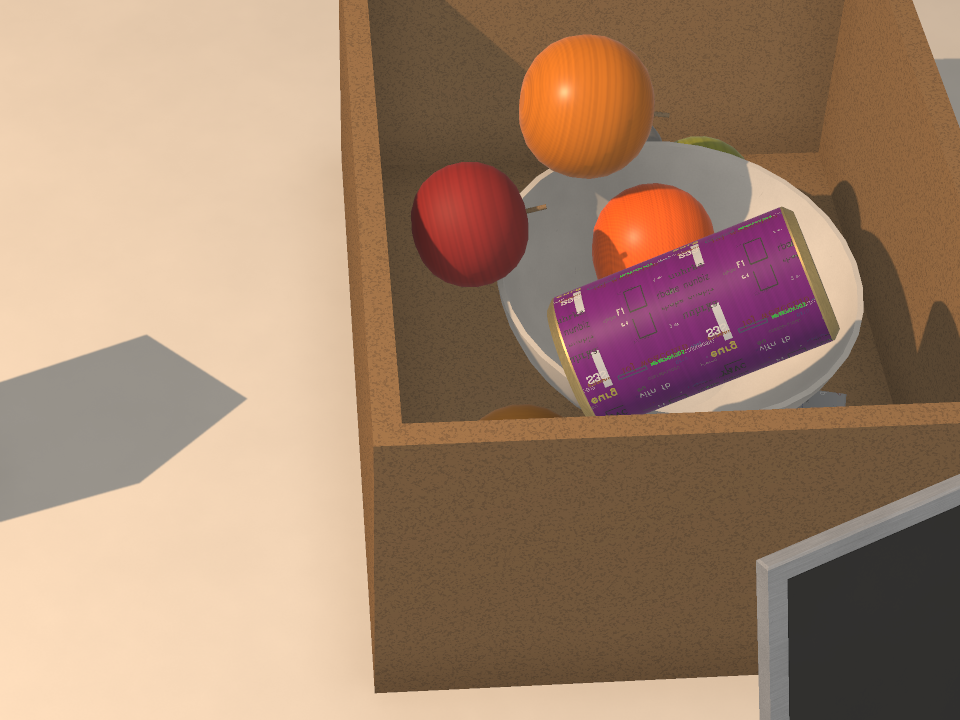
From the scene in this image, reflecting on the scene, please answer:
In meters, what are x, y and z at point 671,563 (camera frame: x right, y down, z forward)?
(0.087, 0.092, 1.031)

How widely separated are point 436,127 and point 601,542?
0.396 metres

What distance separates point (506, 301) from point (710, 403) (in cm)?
12.9

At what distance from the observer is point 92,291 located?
4.179 ft

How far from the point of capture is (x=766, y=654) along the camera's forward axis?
0.897 m

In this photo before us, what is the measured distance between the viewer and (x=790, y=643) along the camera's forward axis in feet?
2.945

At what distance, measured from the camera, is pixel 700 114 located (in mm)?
1348

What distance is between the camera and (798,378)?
1162 mm

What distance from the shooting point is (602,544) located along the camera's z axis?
1018 millimetres

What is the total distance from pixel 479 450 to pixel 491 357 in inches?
10.85

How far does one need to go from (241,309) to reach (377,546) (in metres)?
0.296

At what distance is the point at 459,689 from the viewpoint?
42.65 inches

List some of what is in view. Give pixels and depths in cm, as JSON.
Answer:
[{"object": "can", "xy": [692, 318], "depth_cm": 102.2}]

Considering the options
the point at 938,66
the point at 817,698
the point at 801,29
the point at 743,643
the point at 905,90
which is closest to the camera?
the point at 817,698

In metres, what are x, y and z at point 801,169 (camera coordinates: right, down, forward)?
(0.192, -0.114, 1.364)

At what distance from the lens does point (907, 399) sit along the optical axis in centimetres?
119.6

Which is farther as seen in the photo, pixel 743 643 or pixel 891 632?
pixel 743 643
